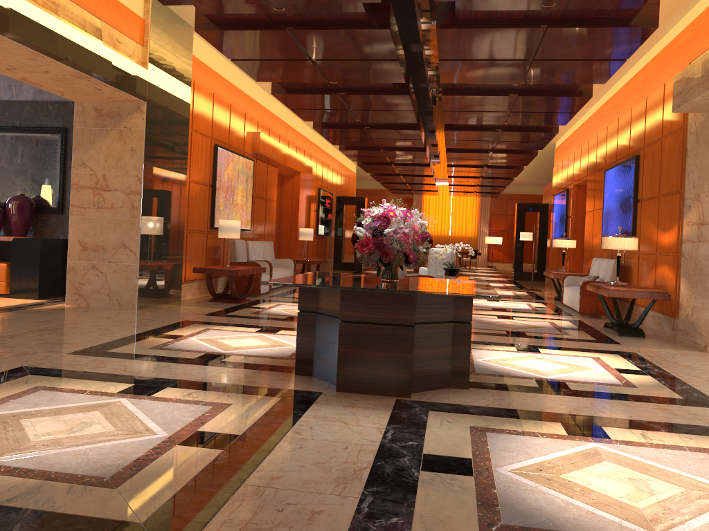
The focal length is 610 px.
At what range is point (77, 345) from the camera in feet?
18.0

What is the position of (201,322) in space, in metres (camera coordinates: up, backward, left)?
(-0.96, -7.22, 1.80)

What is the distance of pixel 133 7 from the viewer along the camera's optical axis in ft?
25.7

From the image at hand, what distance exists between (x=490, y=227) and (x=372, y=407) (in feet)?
92.3

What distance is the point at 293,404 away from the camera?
3.87m

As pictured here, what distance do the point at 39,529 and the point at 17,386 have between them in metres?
2.17

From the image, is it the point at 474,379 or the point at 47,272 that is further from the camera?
the point at 47,272

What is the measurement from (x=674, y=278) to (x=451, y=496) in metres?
6.39

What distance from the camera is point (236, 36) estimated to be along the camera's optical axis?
6.88m

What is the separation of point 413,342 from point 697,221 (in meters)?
4.86

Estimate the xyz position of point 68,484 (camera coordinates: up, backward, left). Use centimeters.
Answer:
(-100, -252, 117)

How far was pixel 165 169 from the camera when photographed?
8.67m

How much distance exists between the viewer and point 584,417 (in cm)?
389

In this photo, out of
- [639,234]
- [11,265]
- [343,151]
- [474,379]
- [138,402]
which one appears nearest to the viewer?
[138,402]

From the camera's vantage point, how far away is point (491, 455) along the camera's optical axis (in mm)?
3103

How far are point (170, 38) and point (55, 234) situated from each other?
11.5 feet

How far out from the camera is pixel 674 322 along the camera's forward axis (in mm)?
7844

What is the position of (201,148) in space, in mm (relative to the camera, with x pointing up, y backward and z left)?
(1504, -10016, 2492)

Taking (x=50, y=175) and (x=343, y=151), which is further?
(x=343, y=151)

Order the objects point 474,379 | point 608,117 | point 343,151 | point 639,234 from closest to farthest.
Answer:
point 474,379, point 639,234, point 608,117, point 343,151

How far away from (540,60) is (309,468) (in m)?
5.97

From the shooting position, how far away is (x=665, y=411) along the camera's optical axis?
13.6 ft

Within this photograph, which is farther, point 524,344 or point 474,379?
point 524,344
